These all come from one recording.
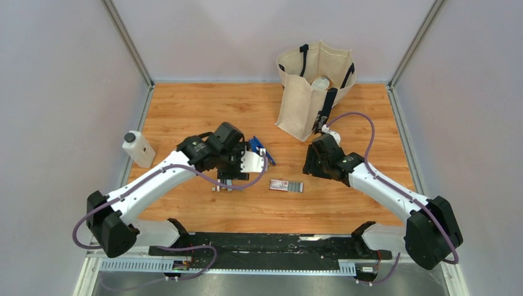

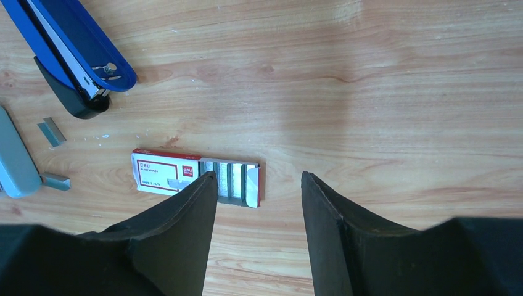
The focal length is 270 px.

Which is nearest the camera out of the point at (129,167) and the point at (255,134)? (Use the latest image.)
the point at (255,134)
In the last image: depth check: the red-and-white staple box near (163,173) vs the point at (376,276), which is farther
the red-and-white staple box near (163,173)
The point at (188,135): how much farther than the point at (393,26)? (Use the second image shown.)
0.065 meters
